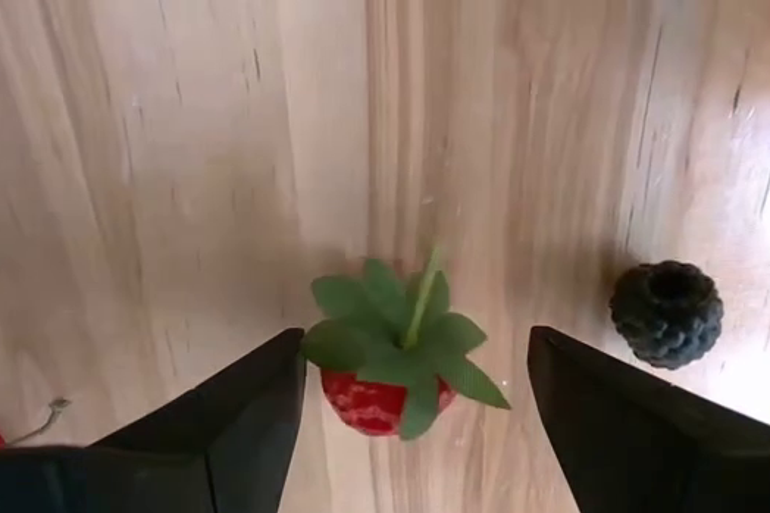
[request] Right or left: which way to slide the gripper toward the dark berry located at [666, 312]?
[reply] Right.
